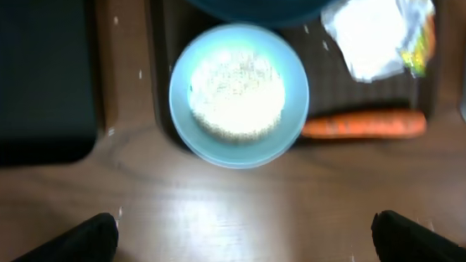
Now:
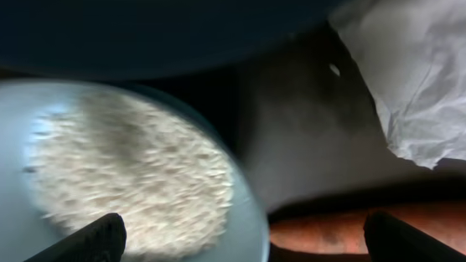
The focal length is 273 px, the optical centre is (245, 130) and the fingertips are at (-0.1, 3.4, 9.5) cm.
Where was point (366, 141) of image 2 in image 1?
[341, 81]
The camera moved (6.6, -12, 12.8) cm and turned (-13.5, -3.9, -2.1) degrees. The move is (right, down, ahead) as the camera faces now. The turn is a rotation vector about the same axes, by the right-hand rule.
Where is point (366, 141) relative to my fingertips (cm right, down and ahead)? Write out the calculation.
Match in image 1: (341, 81)
Lens distortion: small
Without the rotation = (341, 81) rotated by (13.5, 3.9, 2.1) degrees = (374, 12)
Disparity in y = 12 - 141 = -129 px
Pixels from centre = 12 - 130 = -118 px
Depth = (focal length * move down - pixels from centre * move ahead) / disparity = (273 * (-12) - (-118) * 12.8) / (-129) = (-3276 - (-1510.4)) / (-129) = -1765.6 / (-129) = 13.7 cm
Right of the camera = (x - centre x) * depth / focal length = (366 - 245) * 13.7 / 273 = 6.1 cm
Down from the camera = (y - centre y) * depth / focal length = (141 - 130) * 13.7 / 273 = 0.6 cm
Offset = (right, down, depth) - fingertips = (6.1, 0.6, 13.7) - (-0.1, 3.4, 9.5) = (6.2, -2.8, 4.2) cm
Is that point where the fingertips would close? no
